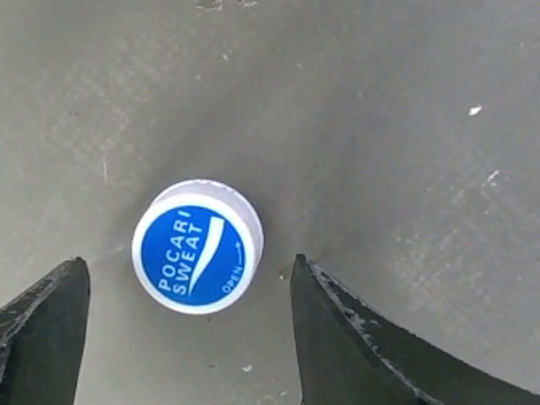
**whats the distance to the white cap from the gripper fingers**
0.008 m

